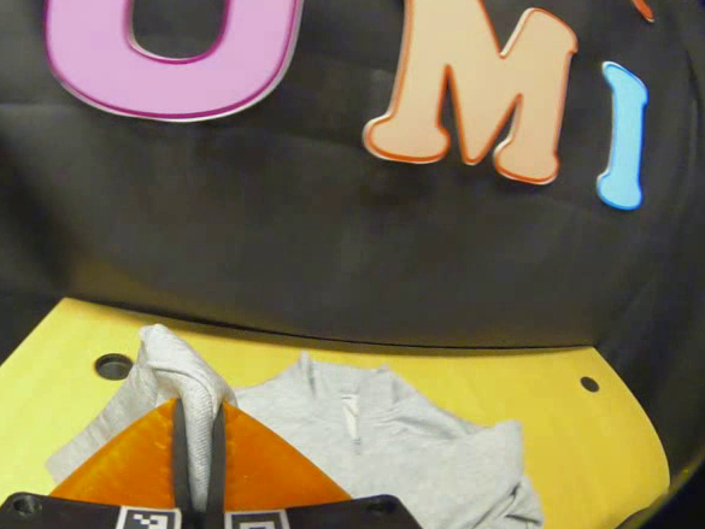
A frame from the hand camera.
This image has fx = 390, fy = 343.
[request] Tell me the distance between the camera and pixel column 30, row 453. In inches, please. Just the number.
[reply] 9.2
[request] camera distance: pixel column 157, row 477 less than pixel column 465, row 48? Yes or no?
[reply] Yes.
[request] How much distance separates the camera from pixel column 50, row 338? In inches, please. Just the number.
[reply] 15.2
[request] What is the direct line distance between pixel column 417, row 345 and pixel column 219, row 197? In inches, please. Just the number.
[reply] 16.6
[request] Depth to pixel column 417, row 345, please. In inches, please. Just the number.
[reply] 25.1
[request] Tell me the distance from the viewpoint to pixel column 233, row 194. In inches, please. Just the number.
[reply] 16.6
